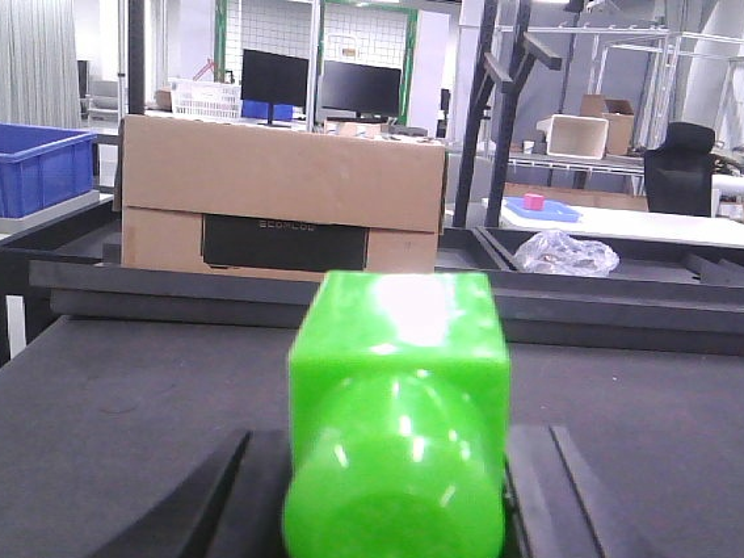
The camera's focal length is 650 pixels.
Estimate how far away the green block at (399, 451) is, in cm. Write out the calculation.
Actual size ≈ 3.0 cm
Endpoints: (291, 450), (505, 452)
Size in the image = √((505 - 291)² + (452 - 450)²) = 214 px
Depth = focal length × actual size / size in the image = 650 × 3.0 / 214 = 9.1 cm
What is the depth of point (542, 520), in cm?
8.8
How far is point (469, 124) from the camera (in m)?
1.86
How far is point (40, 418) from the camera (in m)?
0.68
